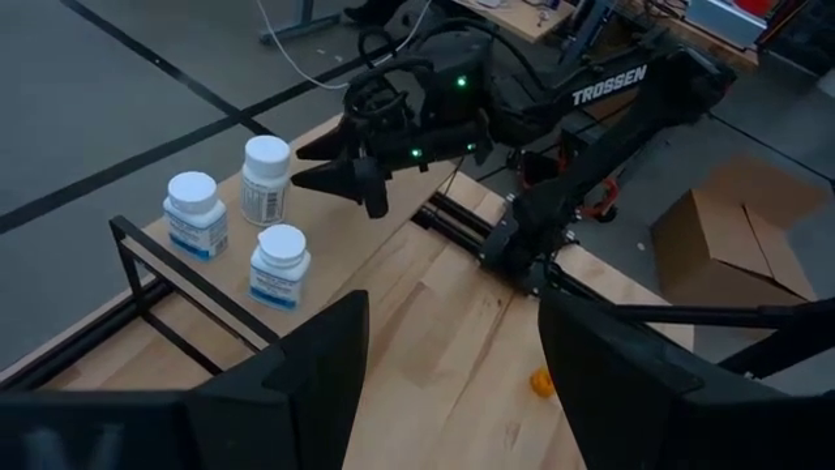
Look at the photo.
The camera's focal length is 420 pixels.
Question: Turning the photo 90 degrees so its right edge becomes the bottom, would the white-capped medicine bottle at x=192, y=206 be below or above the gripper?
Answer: Above.

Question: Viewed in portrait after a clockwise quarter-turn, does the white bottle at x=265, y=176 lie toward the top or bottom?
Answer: Top.

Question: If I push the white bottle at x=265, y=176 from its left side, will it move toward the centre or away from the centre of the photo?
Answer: Toward the centre.

